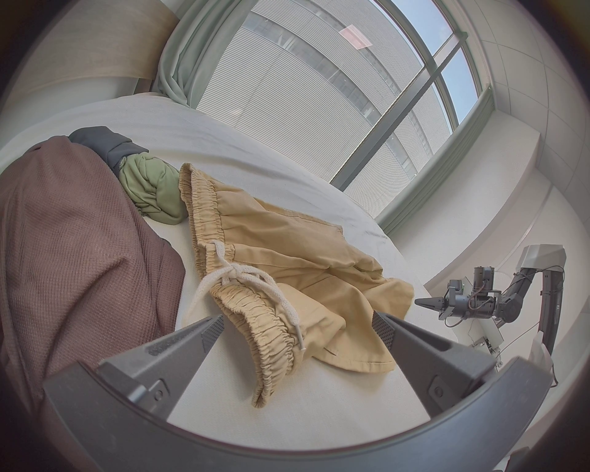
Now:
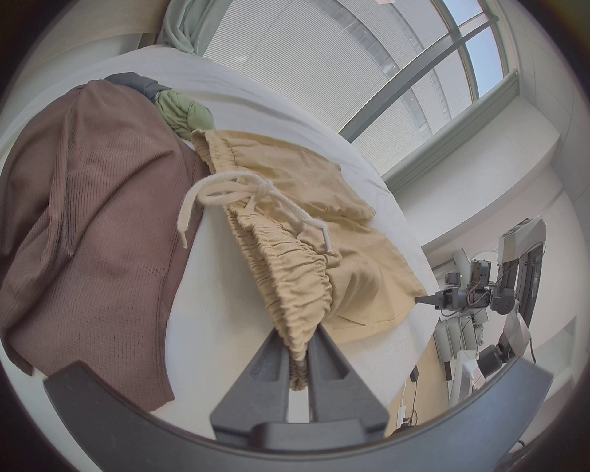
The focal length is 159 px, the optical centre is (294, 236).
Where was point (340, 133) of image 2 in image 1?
[332, 182]
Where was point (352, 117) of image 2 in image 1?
[341, 166]
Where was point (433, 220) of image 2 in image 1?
[432, 255]
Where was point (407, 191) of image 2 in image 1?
[402, 229]
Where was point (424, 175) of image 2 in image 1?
[416, 211]
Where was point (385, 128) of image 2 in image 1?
[374, 173]
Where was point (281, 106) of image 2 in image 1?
[272, 163]
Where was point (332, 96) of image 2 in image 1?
[321, 147]
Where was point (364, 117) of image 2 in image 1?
[353, 165]
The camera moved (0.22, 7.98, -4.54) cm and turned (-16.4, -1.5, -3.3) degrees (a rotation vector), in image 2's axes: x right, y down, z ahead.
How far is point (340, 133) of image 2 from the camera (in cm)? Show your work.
In image 1: (332, 182)
Lens distortion: too large to triangulate
Depth ≈ 128.2 cm
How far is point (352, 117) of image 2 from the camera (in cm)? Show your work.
In image 1: (341, 166)
Lens distortion: too large to triangulate
Depth ≈ 116.9 cm
